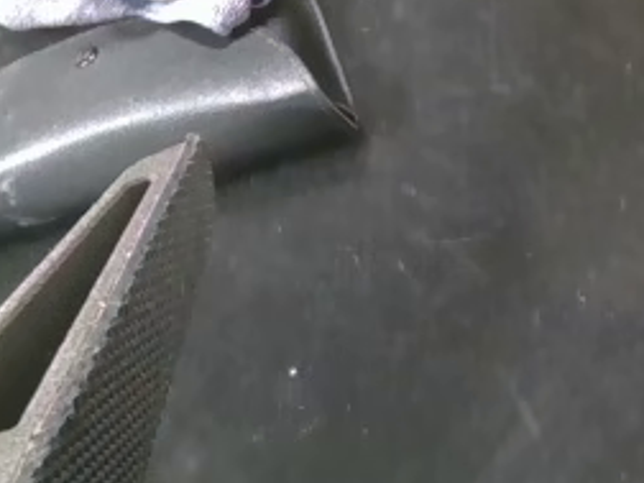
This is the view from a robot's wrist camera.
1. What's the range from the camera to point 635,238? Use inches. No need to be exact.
around 11 in
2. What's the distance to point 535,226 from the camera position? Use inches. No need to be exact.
around 11 in
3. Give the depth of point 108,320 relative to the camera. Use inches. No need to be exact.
around 4 in
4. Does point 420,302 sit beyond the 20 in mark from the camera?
nope
